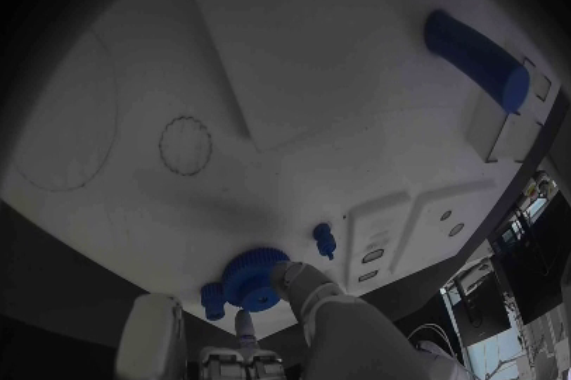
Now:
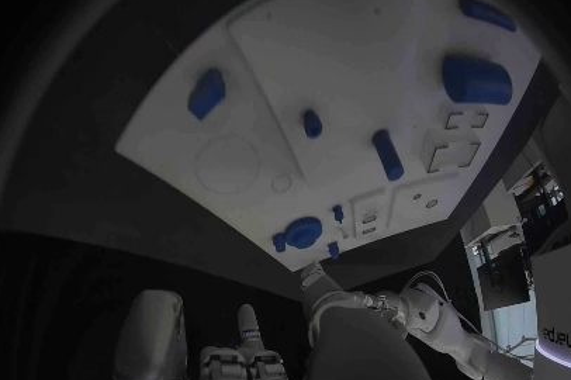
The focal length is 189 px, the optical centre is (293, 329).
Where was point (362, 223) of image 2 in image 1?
[361, 262]
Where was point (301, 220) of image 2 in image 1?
[254, 254]
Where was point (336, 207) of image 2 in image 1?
[321, 228]
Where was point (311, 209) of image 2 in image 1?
[273, 229]
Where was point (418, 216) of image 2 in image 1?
[433, 250]
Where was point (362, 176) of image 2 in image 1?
[378, 157]
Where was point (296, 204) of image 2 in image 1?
[238, 216]
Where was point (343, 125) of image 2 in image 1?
out of view
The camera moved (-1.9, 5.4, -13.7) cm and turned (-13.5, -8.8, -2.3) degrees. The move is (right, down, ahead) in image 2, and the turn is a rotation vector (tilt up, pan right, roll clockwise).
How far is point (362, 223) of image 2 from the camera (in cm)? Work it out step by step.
Same point in image 1: (361, 262)
Lens distortion: too large to triangulate
Depth ≈ 28.7 cm
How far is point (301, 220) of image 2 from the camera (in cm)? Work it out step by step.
Same point in image 1: (254, 254)
Lens distortion: too large to triangulate
Depth ≈ 25.8 cm
